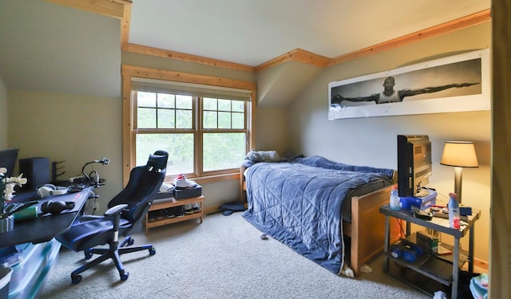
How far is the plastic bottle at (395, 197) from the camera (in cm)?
194.8
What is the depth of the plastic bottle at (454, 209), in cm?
162.2
